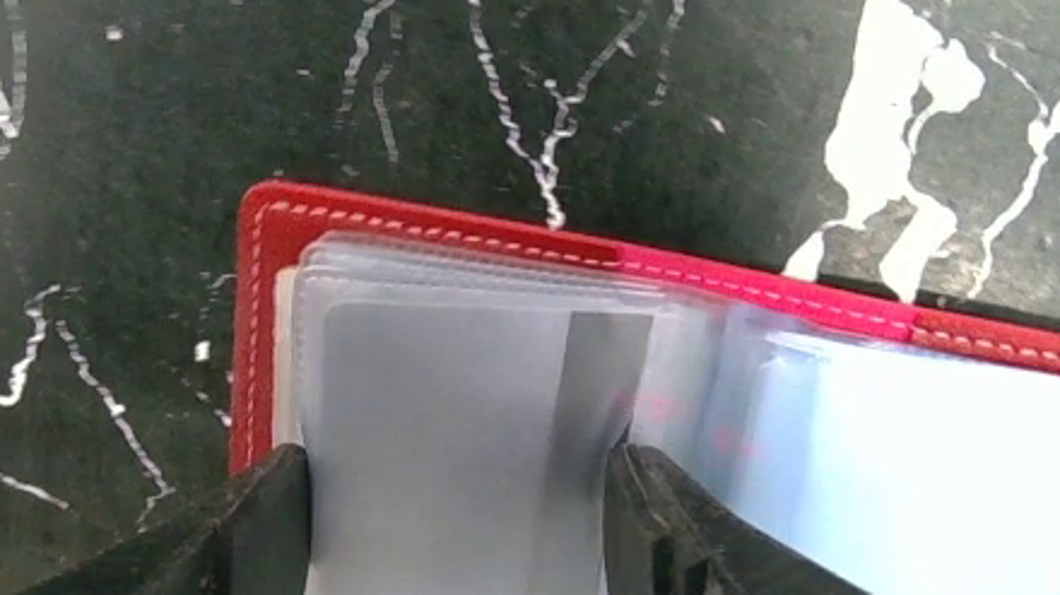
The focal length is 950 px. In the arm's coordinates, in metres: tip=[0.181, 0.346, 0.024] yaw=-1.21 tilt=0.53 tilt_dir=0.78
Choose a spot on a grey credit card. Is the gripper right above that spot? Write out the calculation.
Grey credit card: pixel (437, 495)
Where the gripper would land: (458, 462)
Offset right in the picture ≈ -0.003 m
Offset up in the picture ≈ -0.005 m
Picture right, in the arm's axes = (cos(yaw), sin(yaw)) = (cos(-1.21), sin(-1.21)) = (0.353, -0.936)
Picture up, in the arm's axes = (-sin(yaw), cos(yaw)) = (0.936, 0.353)
Move = offset right × picture right + offset up × picture up = -0.003 × (0.353, -0.936) + (-0.005) × (0.936, 0.353) = (-0.006, 0.001) m
New position = tip + move = (0.181, 0.346) + (-0.006, 0.001) = (0.175, 0.347) m
Distance to move = √((-0.006)² + 0.001²) = 0.006 m
Lined up (within 0.02 m)? 0.006 < 0.02, so yes
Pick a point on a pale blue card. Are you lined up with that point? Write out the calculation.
Pale blue card: pixel (988, 495)
Where the gripper would land: (458, 462)
Offset right in the picture ≈ 0.081 m
Offset up in the picture ≈ -0.001 m
Picture right, in the arm's axes = (cos(yaw), sin(yaw)) = (cos(-1.21), sin(-1.21)) = (0.353, -0.936)
Picture up, in the arm's axes = (-sin(yaw), cos(yaw)) = (0.936, 0.353)
Move = offset right × picture right + offset up × picture up = 0.081 × (0.353, -0.936) + (-0.001) × (0.936, 0.353) = (0.028, -0.076) m
New position = tip + move = (0.181, 0.346) + (0.028, -0.076) = (0.209, 0.270) m
Distance to move = √(0.028² + (-0.076)²) = 0.081 m
Lined up (within 0.02 m)? 0.081 ≥ 0.02, so no
